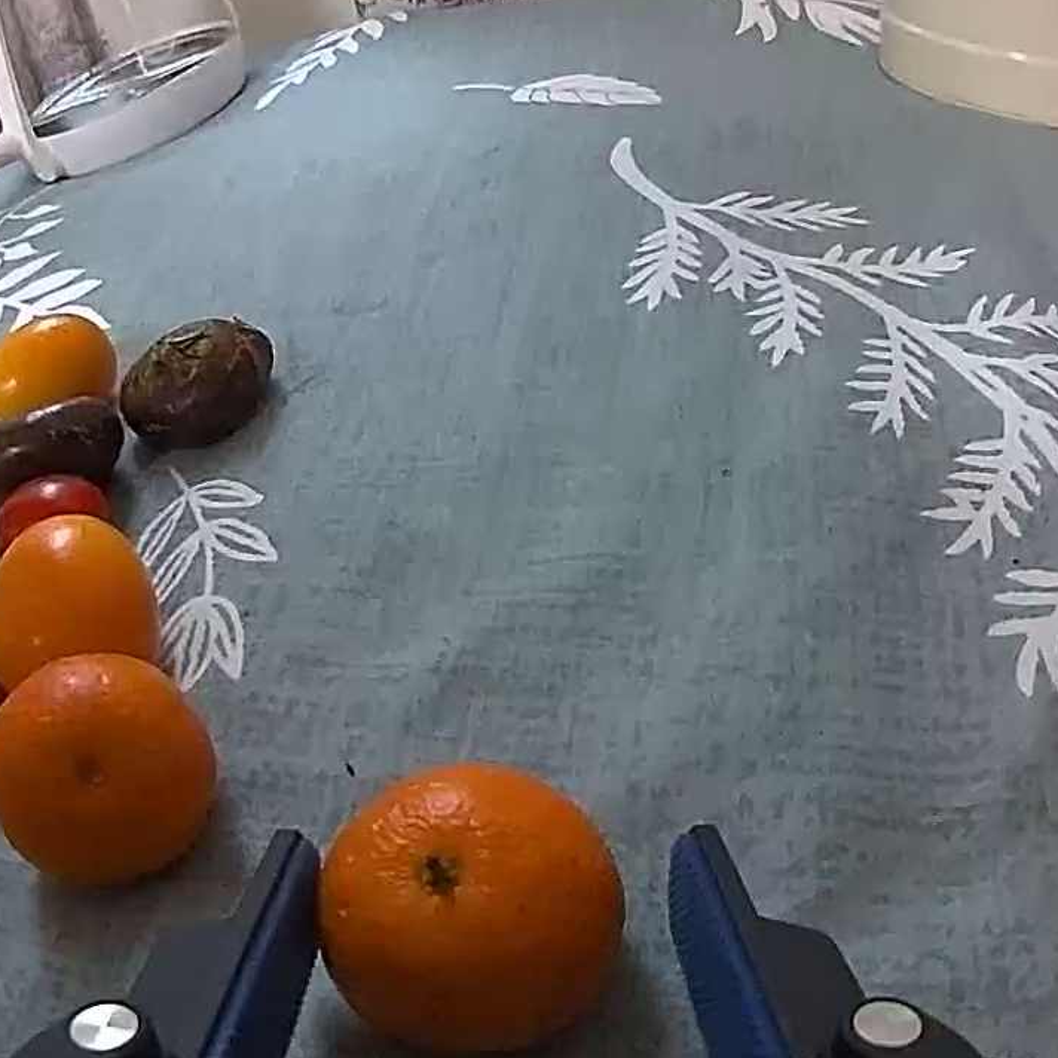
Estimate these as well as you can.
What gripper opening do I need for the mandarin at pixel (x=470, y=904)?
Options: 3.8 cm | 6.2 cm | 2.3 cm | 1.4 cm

3.8 cm

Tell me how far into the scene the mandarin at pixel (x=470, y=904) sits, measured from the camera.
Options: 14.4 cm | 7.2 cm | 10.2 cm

10.2 cm

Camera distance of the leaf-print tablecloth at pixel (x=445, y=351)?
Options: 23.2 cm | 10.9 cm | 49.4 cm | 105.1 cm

23.2 cm

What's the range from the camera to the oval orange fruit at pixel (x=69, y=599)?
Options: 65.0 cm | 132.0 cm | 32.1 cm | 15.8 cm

15.8 cm

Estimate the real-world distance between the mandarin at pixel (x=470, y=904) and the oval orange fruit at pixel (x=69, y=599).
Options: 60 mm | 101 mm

101 mm

